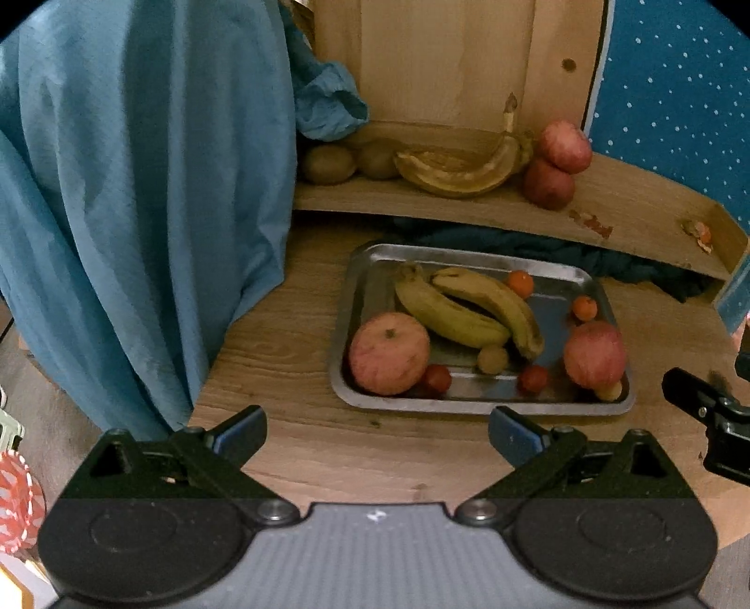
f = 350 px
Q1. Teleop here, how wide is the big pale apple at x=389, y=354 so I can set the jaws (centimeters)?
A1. 6.1 centimeters

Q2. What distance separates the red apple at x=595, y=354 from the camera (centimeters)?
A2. 24.5 centimeters

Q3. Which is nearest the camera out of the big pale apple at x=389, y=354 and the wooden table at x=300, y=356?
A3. the big pale apple

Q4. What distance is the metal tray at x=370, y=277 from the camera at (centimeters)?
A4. 36.8 centimeters

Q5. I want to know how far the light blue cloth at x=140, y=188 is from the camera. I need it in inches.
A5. 7.6 inches

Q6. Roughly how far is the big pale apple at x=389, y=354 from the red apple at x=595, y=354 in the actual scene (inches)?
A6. 6.7 inches

